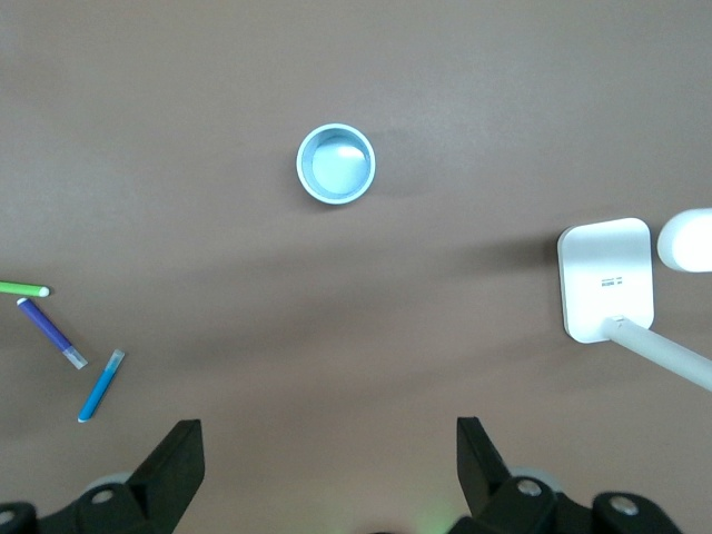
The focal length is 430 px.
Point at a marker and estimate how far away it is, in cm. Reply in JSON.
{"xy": [26, 305], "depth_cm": 62.4}
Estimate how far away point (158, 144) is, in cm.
58.5
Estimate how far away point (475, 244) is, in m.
0.599
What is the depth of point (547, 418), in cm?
64.6
